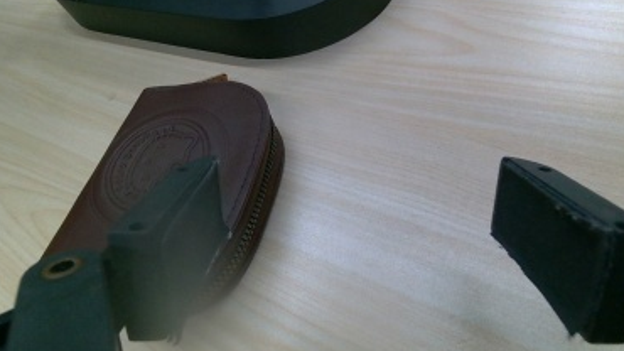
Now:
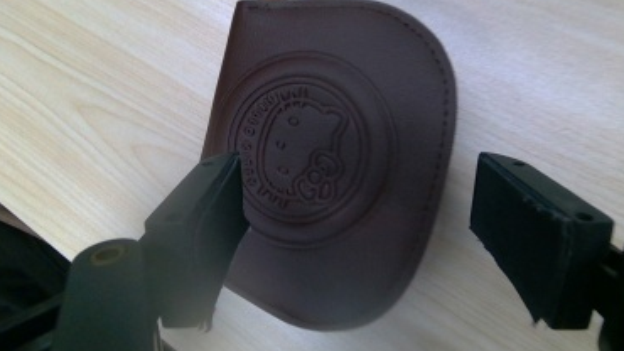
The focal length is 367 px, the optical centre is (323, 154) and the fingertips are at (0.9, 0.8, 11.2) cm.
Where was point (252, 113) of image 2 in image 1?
[132, 145]
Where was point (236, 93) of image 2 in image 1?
[125, 136]
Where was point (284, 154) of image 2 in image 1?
[149, 167]
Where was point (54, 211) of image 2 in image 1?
out of view
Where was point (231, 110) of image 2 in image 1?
[118, 146]
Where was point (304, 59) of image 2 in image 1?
[177, 111]
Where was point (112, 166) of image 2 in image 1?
[4, 232]
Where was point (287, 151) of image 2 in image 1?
[152, 164]
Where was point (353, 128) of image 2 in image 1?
[200, 143]
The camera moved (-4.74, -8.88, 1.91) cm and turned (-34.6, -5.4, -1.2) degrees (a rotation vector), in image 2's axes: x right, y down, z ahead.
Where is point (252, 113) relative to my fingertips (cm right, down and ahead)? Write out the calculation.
Match in image 1: (132, 145)
Lens distortion: small
Without the rotation = (132, 145) rotated by (34.6, 5.4, 1.2) degrees = (140, -110)
Disparity in y = -110 - 113 = -223 px
Pixels from centre = -110 - 154 = -264 px
Depth = (focal length * move down - pixels from centre * move ahead) / disparity = (367 * (-8.88) - (-264) * 1.91) / (-223) = (-3258.96 - (-504.24)) / (-223) = -2754.72 / (-223) = 12.4 cm
Right of the camera = (x - centre x) * depth / focal length = (252 - 323) * 12.4 / 367 = -2.4 cm
Down from the camera = (y - centre y) * depth / focal length = (113 - 154) * 12.4 / 367 = -1.4 cm
Offset = (right, down, depth) - fingertips = (-2.4, -1.4, 12.4) - (0.9, 0.8, 11.2) = (-3.3, -2.2, 1.2) cm
Between the fingers? no
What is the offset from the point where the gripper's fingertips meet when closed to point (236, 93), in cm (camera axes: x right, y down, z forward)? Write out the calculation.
Match in image 1: (125, 136)
Lens distortion: small
Without the rotation = (125, 136) rotated by (34.6, 5.4, 1.2) degrees = (128, -124)
Disparity in y = -124 - 93 = -217 px
Pixels from centre = -124 - 154 = -278 px
Depth = (focal length * move down - pixels from centre * move ahead) / disparity = (367 * (-8.88) - (-278) * 1.91) / (-217) = (-3258.96 - (-530.98)) / (-217) = -2727.98 / (-217) = 12.6 cm
Right of the camera = (x - centre x) * depth / focal length = (236 - 323) * 12.6 / 367 = -3.0 cm
Down from the camera = (y - centre y) * depth / focal length = (93 - 154) * 12.6 / 367 = -2.1 cm
Offset = (right, down, depth) - fingertips = (-3.0, -2.1, 12.6) - (0.9, 0.8, 11.2) = (-3.9, -2.9, 1.4) cm
Between the fingers? no
